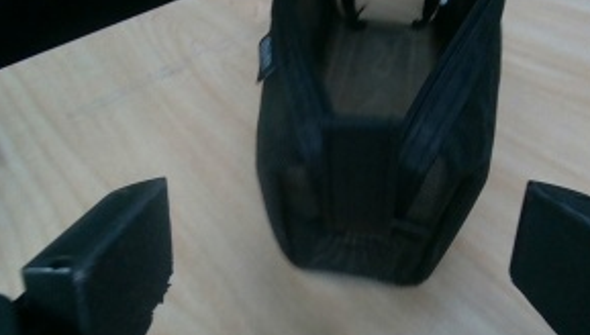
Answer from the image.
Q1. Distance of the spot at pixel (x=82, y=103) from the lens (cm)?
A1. ~25.9 centimeters

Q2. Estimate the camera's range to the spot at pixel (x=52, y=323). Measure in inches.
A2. ~2.5 inches

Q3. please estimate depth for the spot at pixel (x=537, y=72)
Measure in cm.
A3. ~25.6 centimeters

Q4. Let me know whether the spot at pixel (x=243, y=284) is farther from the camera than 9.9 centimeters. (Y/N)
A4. Y

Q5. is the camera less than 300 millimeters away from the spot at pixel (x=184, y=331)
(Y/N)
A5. Y

